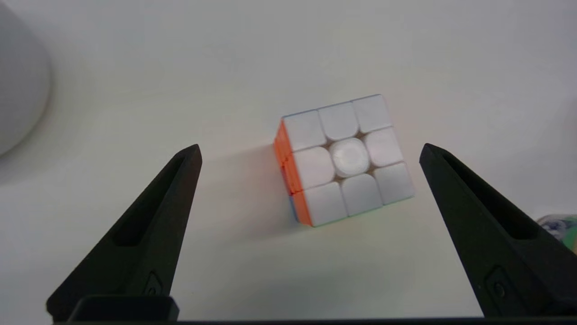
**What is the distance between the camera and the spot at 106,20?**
Estimated at 19.9 cm.

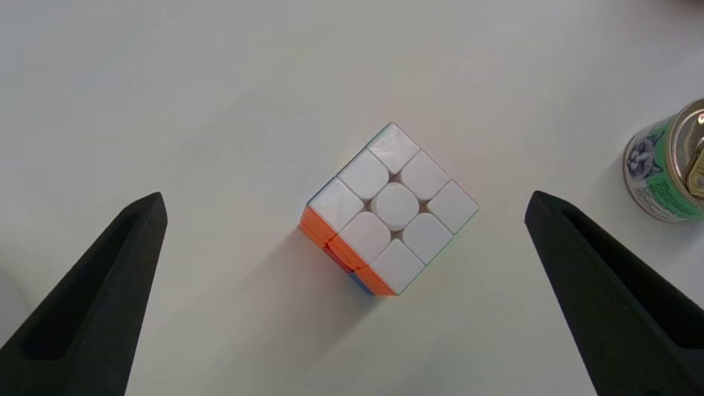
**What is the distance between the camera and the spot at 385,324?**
Estimated at 25.3 cm.

